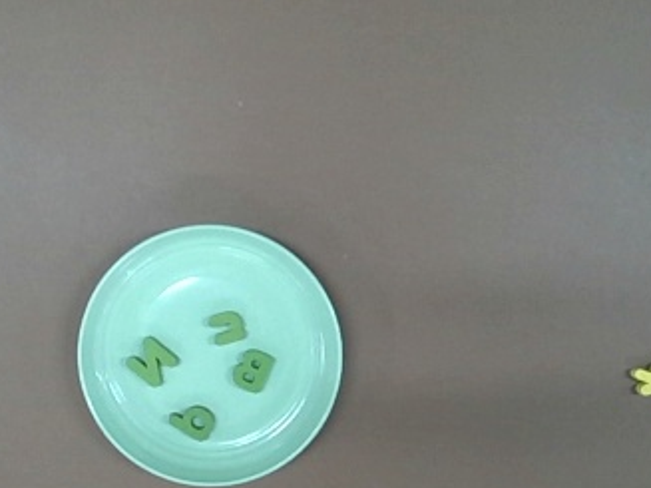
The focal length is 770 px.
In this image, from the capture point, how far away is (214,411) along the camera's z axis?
1.938 feet

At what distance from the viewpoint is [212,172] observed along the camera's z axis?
23.38 inches

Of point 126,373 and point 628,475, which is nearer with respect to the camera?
point 126,373

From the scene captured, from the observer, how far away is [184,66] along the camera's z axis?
1.938 feet

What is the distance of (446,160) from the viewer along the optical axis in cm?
61.0

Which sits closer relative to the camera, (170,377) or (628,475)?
(170,377)

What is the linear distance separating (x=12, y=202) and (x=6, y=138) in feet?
0.162

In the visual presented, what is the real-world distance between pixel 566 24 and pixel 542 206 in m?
0.137

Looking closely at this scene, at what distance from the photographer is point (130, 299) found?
581mm

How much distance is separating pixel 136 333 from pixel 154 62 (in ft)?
0.684

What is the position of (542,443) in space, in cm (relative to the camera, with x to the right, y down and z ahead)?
(16.9, 15.8, 62.2)

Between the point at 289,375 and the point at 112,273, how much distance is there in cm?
15.7

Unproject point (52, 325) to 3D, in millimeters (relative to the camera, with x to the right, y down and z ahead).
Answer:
(-215, 64, 585)

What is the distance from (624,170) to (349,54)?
0.748 feet

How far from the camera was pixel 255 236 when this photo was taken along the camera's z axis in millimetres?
572

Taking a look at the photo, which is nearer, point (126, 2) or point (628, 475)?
point (126, 2)

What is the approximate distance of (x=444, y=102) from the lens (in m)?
0.609

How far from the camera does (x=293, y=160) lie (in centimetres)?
59.9

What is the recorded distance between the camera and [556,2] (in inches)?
24.21

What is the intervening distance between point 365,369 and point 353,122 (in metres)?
0.191

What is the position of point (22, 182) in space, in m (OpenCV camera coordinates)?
(-0.236, -0.048, 0.581)
